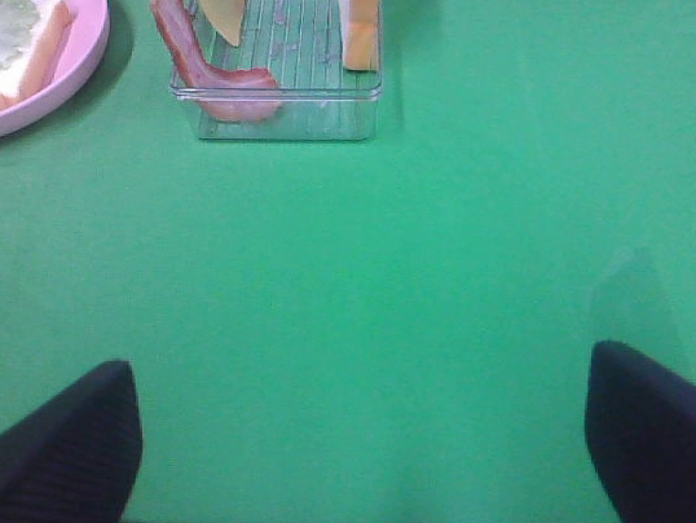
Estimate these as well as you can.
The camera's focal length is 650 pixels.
Prompt: Need depth of point (554, 137) from the camera. A rough figure will do.
Response: about 43 cm

Prompt: how far away is point (176, 180) from the camera in this shot
A rough figure will do.
Response: about 42 cm

Prompt: Depth order question: does point (342, 52) come after point (289, 394) going away from the camera? (yes/no)
Response: yes

Prompt: I need the actual distance from point (176, 180) to point (400, 429), not the on-screen one. A rough figure will do.
Response: about 21 cm

